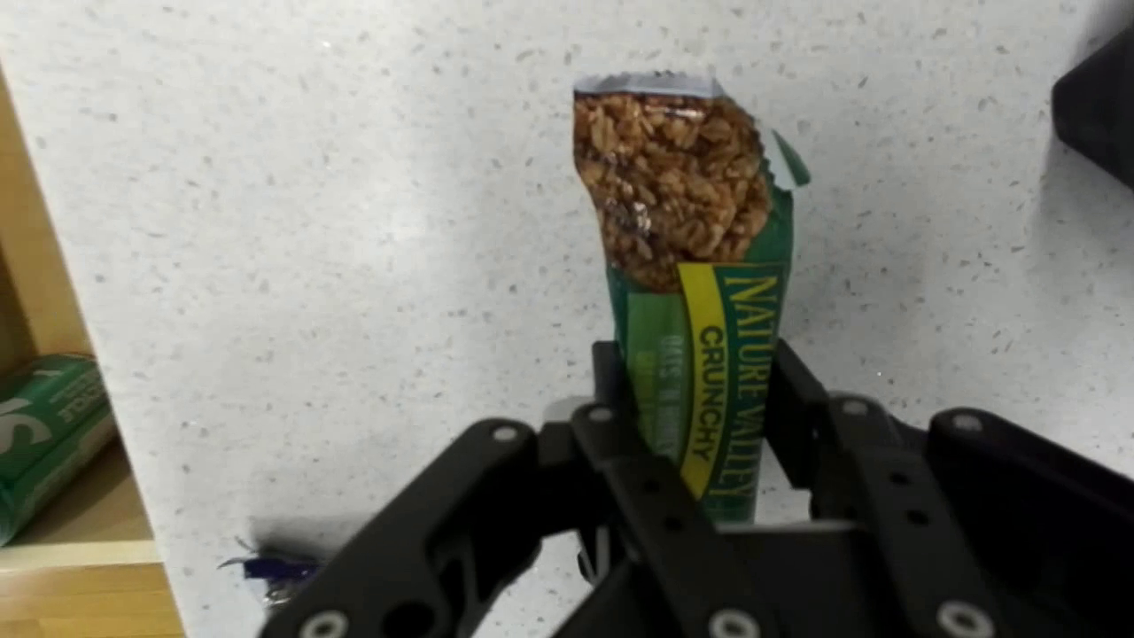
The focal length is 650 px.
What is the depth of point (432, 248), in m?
0.19
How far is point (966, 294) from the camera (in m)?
0.20
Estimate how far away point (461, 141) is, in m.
0.18
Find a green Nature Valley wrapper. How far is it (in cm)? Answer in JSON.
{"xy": [691, 174], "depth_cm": 13.3}
